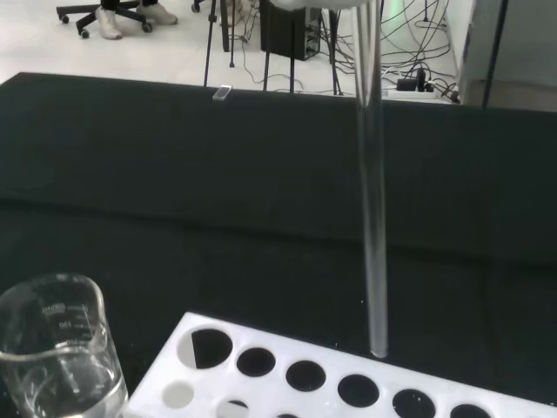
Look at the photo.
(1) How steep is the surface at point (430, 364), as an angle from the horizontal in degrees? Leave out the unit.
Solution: 0
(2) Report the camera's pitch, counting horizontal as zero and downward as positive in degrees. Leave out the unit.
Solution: 36
